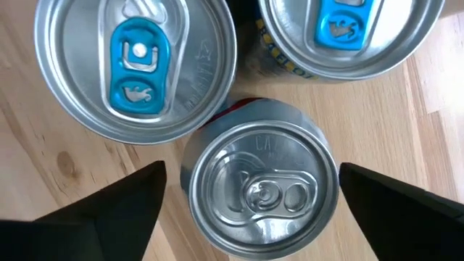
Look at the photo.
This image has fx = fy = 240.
Operator: Approaching the silver-topped can at [336, 40]: gripper up or down in frame?
Robot: Up
Operator: Given that the silver can at [259, 176] won't move, must the silver-topped can at [336, 40] go left or right to reach it?
Robot: Left
Operator: To reach the silver-topped can at [336, 40] in this image, which way should the silver can at [259, 176] go vertically?
Robot: Up
